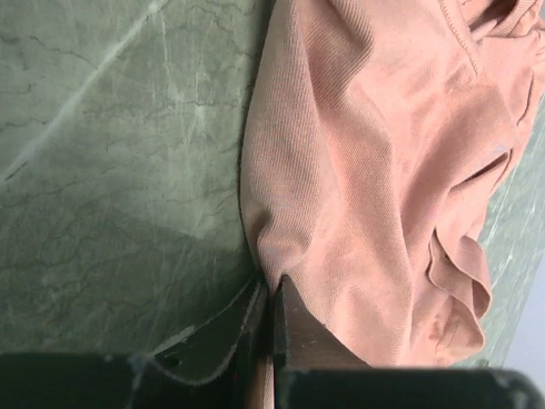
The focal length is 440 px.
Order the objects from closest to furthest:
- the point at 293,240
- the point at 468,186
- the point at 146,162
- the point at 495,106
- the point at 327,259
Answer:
the point at 146,162 → the point at 293,240 → the point at 327,259 → the point at 495,106 → the point at 468,186

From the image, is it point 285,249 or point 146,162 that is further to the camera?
point 285,249

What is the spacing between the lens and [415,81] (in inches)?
6.07

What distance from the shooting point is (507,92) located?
0.232 m

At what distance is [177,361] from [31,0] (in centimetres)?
6.9

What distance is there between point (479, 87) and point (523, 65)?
7.6cm

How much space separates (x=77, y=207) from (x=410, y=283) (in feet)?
0.419

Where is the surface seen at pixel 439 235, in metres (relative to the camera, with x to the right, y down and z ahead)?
(0.086, 0.016, 0.220)

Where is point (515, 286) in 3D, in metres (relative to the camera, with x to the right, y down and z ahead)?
(0.323, 0.108, 0.557)

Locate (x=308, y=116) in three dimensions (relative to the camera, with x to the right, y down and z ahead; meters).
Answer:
(0.010, -0.024, 0.122)

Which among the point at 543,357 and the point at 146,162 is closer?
the point at 146,162

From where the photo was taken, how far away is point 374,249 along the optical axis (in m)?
0.162

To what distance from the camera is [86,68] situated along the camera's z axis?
0.091 metres

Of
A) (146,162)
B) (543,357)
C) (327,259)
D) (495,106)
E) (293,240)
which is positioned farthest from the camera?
(543,357)

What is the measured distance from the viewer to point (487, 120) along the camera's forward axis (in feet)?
0.584

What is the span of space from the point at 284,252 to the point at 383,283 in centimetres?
5.5

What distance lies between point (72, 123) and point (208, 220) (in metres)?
0.047

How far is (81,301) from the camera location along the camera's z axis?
0.104 m

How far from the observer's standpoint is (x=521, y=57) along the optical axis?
224 millimetres

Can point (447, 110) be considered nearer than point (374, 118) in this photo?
No

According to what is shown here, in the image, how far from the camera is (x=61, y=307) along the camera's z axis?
0.100 meters

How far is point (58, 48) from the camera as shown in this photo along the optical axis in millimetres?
86

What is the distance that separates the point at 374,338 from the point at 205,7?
14.2 cm
